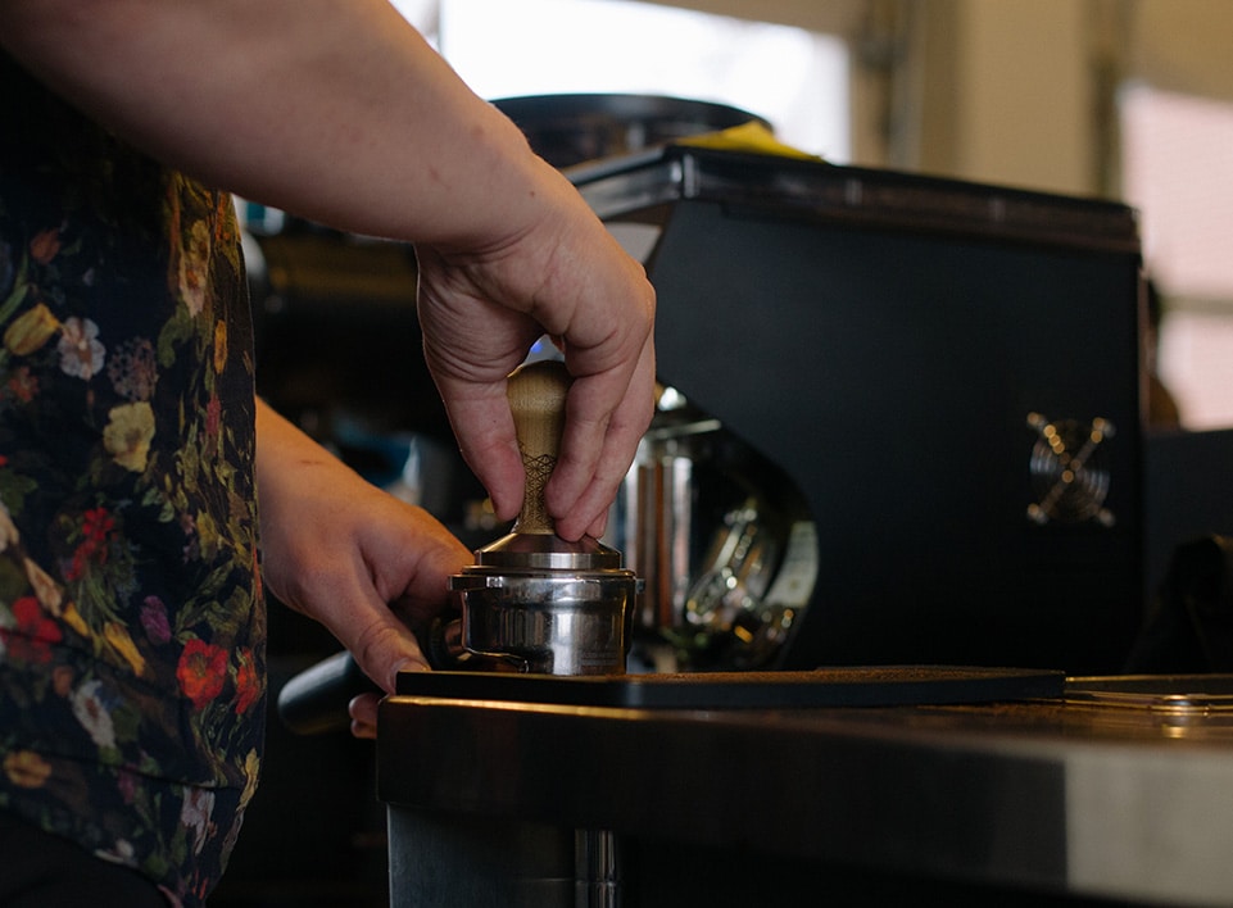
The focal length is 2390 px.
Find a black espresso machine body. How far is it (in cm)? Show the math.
Position in the image: (910, 393)
Endpoints: (683, 146), (1129, 647)
Apparent span = sqrt((1129 - 683)**2 + (647 - 146)**2) = 671 px
True span ~ 44.0 cm
Distance from the camera = focal length * true span / apparent span = 2390 * 44.0 / 671 = 156.7 cm
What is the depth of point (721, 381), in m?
1.489
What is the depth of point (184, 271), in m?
1.088
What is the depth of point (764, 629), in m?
1.554
